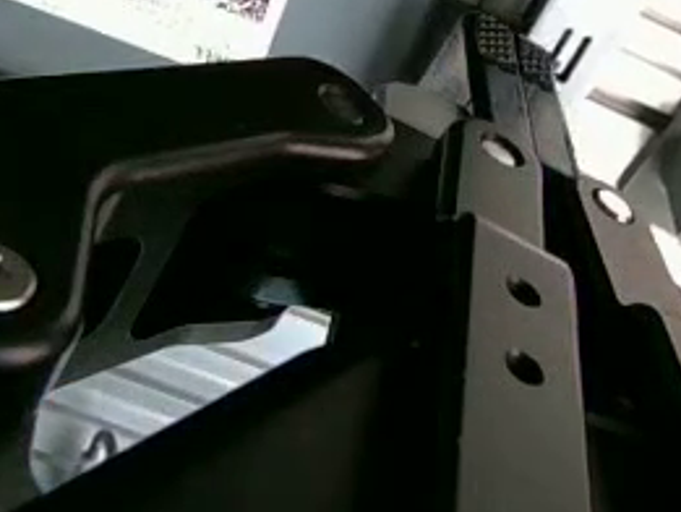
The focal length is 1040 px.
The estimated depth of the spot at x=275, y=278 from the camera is 111 millimeters.
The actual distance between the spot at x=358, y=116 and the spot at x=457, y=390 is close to 44 millimeters.
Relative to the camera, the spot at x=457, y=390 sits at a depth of 79 millimeters.
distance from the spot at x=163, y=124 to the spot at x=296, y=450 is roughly 35 millimeters
